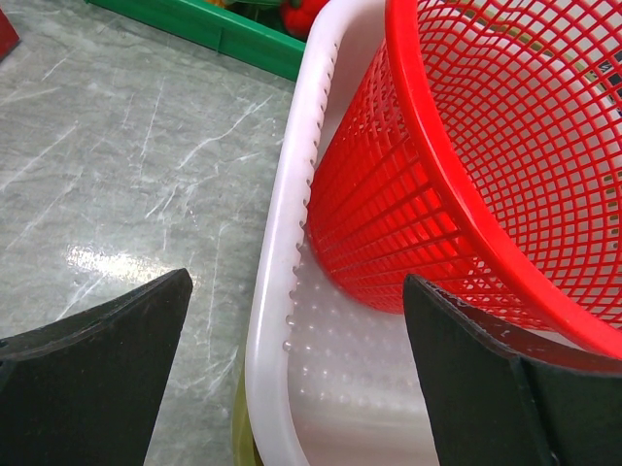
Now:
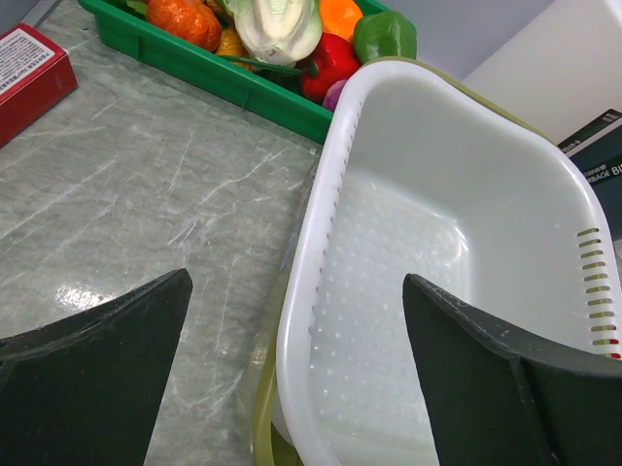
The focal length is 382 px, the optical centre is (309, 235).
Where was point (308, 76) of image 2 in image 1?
[290, 6]
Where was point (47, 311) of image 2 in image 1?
[19, 301]
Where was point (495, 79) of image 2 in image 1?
out of view
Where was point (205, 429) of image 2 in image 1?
[203, 410]
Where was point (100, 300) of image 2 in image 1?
[78, 286]
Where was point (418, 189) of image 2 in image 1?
hidden
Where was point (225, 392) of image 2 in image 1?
[222, 371]
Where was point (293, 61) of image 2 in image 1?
out of view
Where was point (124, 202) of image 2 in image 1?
[92, 174]
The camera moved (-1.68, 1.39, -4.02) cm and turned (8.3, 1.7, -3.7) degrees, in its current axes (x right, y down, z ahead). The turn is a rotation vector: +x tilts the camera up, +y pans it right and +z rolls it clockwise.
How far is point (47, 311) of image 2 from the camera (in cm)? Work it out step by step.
In image 1: (19, 301)
Lens distortion: small
Corrected for the turn = (19, 301) rotated by (-8.3, -1.7, 3.7) degrees = (-15, 341)
Disparity in x = -15 - 47 = -62 px
Pixels from centre = -15 - 309 = -324 px
Depth = (focal length * move right - pixels from centre * move ahead) / disparity = (382 * (-1.68) - (-324) * (-4.02)) / (-62) = (-641.76 - 1302.48) / (-62) = -1944.24 / (-62) = 31.4 cm
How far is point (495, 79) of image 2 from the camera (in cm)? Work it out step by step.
In image 1: out of view, so can't triangulate
Depth by eye ~ 47.8 cm
